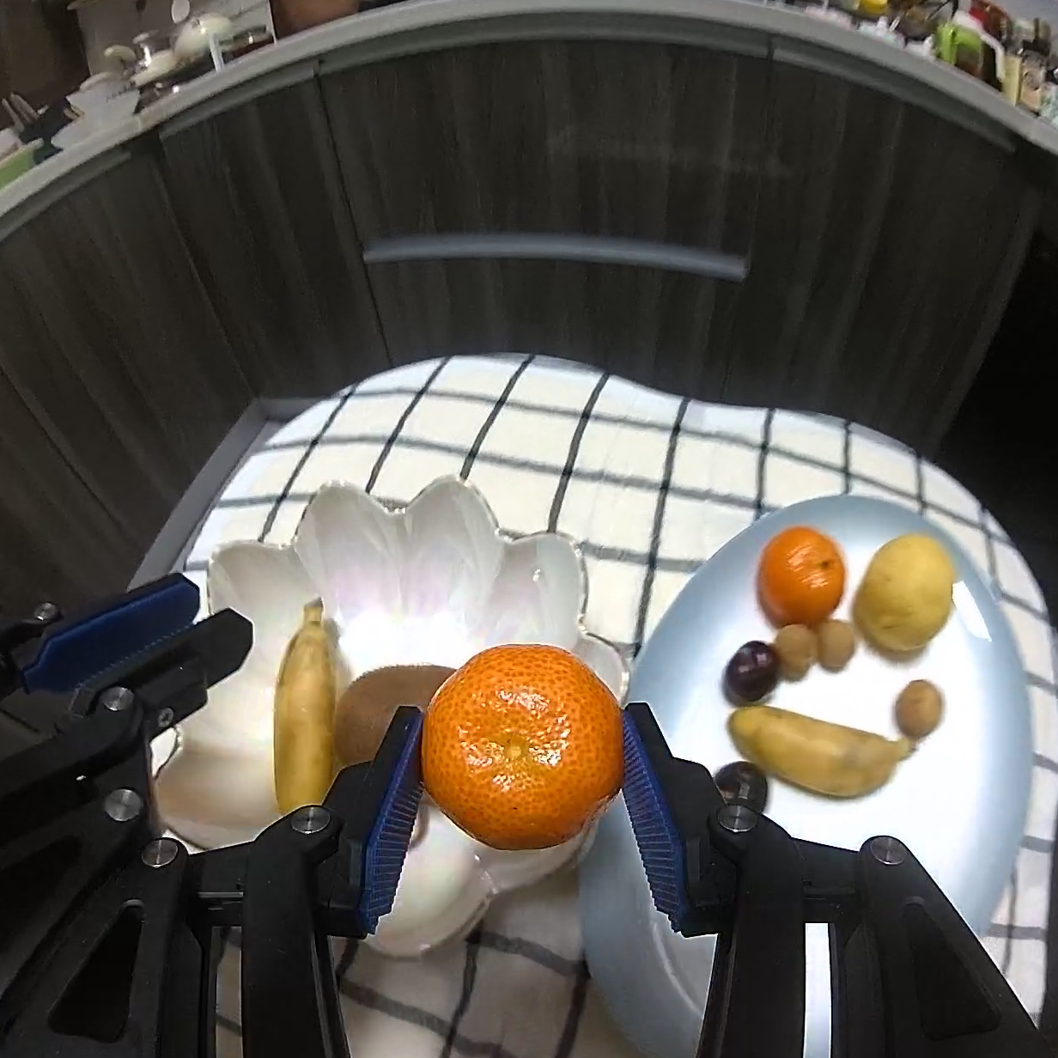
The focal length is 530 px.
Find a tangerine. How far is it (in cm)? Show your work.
Position in the image: (524, 726)
Opposite edges: (422, 747), (622, 747)
Span in the image = 622 - 422 = 200 px
Physical span ≈ 4.1 cm
Depth = focal length * physical span / span in the image = 530 * 4.1 / 200 = 10.9 cm
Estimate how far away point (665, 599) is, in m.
0.266
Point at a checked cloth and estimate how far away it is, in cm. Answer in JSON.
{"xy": [501, 1018], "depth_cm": 16.2}
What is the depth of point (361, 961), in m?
0.177
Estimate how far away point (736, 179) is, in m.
0.492
